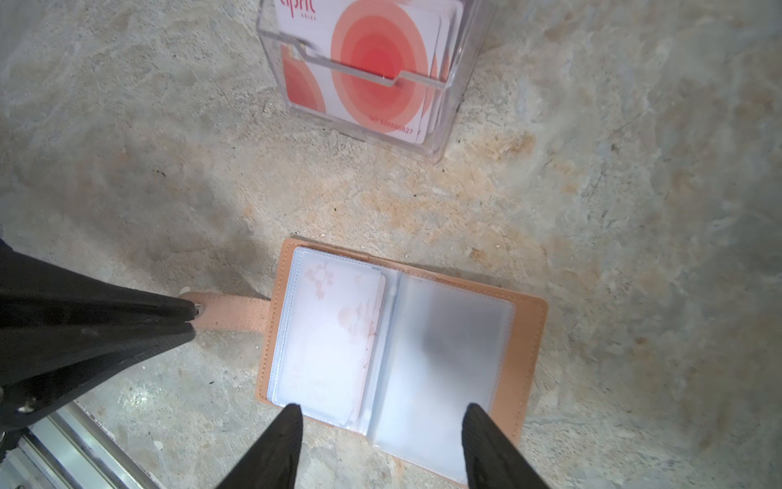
Between the tan strap at pixel x=226, y=313 and the card holder at pixel x=395, y=343, which is further from where the shot was taken?
I'd go with the tan strap.

From end to end, how long is the card holder at pixel x=395, y=343?
0.159m end to end.

Please tell me the depth of the faint pink-patterned card as seen from the camera.
Roughly 0.173m from the viewpoint.

How wide is the faint pink-patterned card where the fingers would close on it?
Looks like 0.062m.

Any idea how far the card holder at pixel x=395, y=343 is from the tan strap at pixel x=226, y=313?
Around 0.120m.

